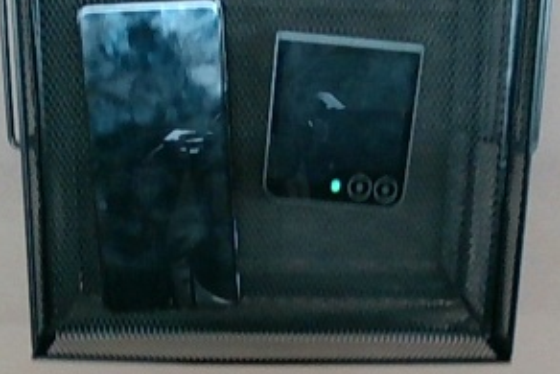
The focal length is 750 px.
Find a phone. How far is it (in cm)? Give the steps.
Pixel: (152, 52)
Opposite edges: (149, 2), (169, 307)
Apparent size = √((169 − 149)² + (307 − 2)²) = 306 px
True size ≈ 15.7 cm
Distance from the camera = focal length × true size / apparent size = 750 × 15.7 / 306 = 38.5 cm
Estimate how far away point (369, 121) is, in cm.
37.0
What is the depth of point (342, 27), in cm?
49.3
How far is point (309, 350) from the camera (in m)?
0.385
